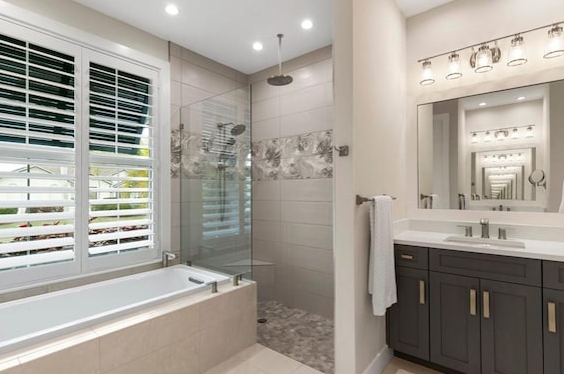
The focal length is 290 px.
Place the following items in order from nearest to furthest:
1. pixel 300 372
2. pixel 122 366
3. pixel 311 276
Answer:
pixel 122 366
pixel 300 372
pixel 311 276

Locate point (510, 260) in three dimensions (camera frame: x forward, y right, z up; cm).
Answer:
(166, 133, -43)

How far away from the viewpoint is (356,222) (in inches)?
69.3

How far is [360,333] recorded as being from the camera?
1785 millimetres

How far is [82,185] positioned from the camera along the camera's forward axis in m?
2.36

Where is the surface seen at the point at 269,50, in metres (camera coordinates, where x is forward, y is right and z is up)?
(3.14, -0.13, 1.47)

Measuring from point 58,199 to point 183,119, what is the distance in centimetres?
131

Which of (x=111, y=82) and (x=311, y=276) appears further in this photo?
(x=311, y=276)

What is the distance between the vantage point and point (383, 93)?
2.13 metres

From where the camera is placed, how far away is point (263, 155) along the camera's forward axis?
11.7 feet

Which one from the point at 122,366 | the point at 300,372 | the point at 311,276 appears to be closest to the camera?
the point at 122,366

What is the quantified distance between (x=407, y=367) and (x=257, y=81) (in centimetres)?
331

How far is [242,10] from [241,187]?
151cm

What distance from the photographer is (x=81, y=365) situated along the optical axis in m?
1.51

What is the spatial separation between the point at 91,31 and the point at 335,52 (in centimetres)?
206

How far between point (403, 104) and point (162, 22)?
2.26 m

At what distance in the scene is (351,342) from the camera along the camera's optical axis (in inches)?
68.4

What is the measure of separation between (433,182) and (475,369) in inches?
52.8

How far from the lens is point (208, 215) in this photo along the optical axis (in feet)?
9.37

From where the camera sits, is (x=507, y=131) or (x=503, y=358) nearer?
(x=503, y=358)

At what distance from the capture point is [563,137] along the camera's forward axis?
75.4 inches

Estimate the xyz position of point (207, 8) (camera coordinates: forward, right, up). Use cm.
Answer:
(244, -61, 148)
